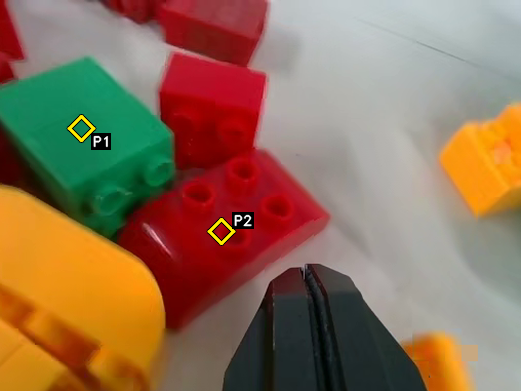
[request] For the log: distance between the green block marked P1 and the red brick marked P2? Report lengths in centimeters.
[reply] Estimated: 4.3 cm.
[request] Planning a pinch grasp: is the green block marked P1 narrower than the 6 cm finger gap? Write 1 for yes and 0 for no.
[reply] 1
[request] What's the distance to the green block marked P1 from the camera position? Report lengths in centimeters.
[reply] It's 10.1 cm away.
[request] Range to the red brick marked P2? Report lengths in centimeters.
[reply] Close to 10.7 cm.
